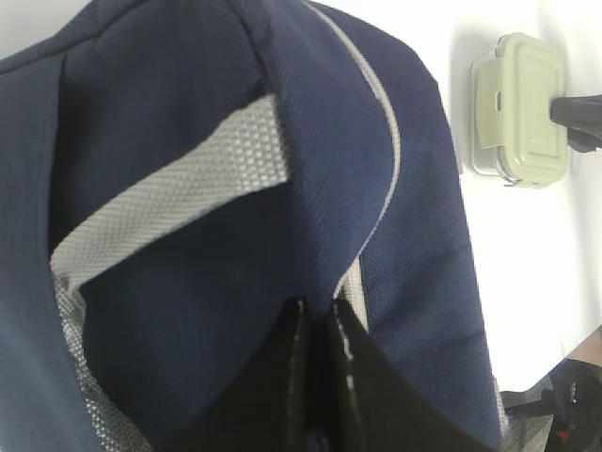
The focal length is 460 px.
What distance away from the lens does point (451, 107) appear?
1.187 ft

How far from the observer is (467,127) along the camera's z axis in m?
0.372

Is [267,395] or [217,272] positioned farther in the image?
[217,272]

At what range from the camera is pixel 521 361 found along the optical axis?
423mm

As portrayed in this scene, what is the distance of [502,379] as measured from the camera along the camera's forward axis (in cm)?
41.0

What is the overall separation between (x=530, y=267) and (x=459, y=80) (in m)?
0.187

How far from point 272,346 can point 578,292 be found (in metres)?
0.473

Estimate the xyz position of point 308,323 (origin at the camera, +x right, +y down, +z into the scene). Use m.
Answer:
(0.002, 0.025, 0.101)

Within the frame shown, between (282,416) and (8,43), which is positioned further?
(8,43)

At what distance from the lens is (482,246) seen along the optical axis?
1.278 ft

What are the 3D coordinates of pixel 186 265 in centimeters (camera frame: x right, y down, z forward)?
(-2.9, 1.4, 11.8)

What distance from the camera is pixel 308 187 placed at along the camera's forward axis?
9.1cm

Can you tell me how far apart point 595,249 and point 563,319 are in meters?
0.085

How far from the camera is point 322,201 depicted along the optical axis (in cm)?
9.3

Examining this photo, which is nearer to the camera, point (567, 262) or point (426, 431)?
point (426, 431)

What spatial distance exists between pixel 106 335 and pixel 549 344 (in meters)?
0.443

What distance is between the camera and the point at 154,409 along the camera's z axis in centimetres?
12.5
